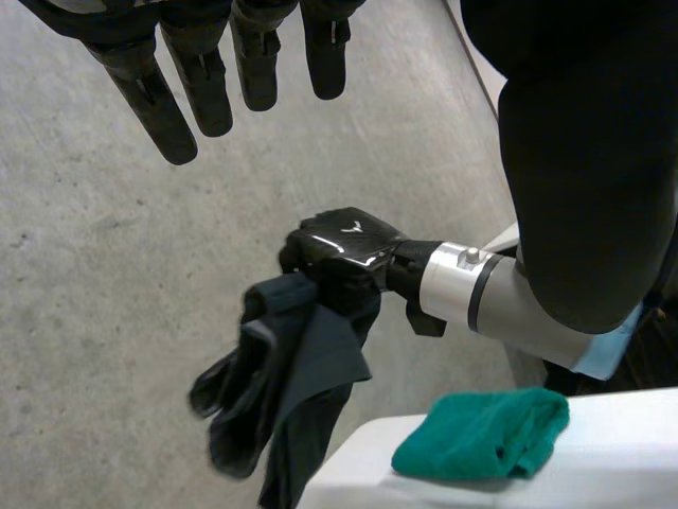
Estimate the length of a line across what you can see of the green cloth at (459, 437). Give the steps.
Physical size ≈ 24.0 cm
Opposite edges: (402, 441), (563, 430)
Size in the image = √((563 − 402)² + (441 − 430)²) = 161 px
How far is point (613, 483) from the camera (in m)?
0.464
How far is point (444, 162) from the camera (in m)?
1.672
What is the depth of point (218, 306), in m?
0.761
